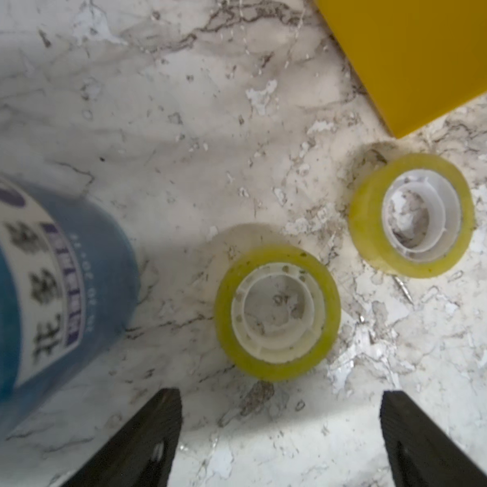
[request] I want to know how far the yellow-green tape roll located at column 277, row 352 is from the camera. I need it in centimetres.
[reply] 10.8
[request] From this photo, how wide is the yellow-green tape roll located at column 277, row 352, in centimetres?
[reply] 4.8
